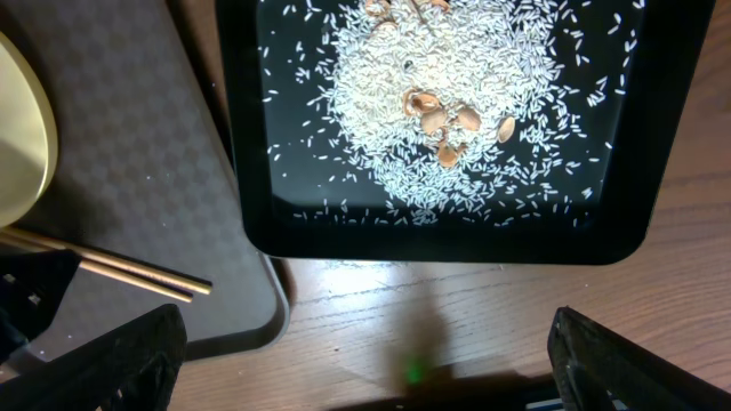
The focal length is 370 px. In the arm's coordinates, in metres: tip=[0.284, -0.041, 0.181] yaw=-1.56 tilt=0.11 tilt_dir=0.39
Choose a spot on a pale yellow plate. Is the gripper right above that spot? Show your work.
Pale yellow plate: at (29, 138)
Going straight down, the gripper lands at: (374, 169)
Gap right in the picture ≈ -0.266 m
Gap up in the picture ≈ 0.021 m
Picture right, in the arm's axes = (cos(yaw), sin(yaw)) = (cos(-1.56), sin(-1.56)) = (0.011, -1.000)
Picture up, in the arm's axes = (-sin(yaw), cos(yaw)) = (1.000, 0.011)
Move = gap right × picture right + gap up × picture up = -0.266 × (0.011, -1.000) + 0.021 × (1.000, 0.011) = (0.018, 0.266) m
New position = tip + move = (0.284, -0.041) + (0.018, 0.266) = (0.302, 0.225) m
Length of the move = √(0.018² + 0.266²) = 0.267 m
Lined up (within 0.02 m)? 0.267 ≥ 0.02, so no
